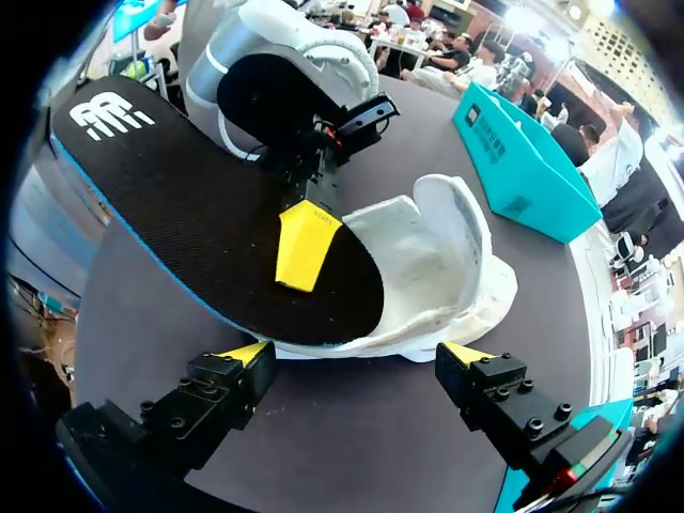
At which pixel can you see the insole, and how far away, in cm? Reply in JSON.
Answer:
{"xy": [191, 214], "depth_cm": 6.9}

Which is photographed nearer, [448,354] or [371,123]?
[448,354]

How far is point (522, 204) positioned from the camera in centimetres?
31.0

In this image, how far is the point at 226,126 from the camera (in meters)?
0.310

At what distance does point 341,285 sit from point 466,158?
0.436 meters

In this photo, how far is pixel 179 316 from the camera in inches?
6.92

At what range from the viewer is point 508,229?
336 millimetres

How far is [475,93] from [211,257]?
24.12 inches

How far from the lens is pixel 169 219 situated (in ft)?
0.198

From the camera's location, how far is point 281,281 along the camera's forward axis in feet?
0.318

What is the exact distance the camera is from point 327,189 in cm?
11.2

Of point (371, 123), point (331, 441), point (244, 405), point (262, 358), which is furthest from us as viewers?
point (331, 441)

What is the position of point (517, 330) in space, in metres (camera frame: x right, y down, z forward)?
(0.228, 0.097, 0.251)

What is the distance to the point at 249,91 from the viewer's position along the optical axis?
99 millimetres

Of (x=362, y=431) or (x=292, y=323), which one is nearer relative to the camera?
(x=292, y=323)

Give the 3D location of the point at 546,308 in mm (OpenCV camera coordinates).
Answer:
(328, 79, 282)

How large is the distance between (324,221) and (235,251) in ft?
0.145

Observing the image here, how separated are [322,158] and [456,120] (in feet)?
1.833

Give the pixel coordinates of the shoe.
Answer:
(439, 268)
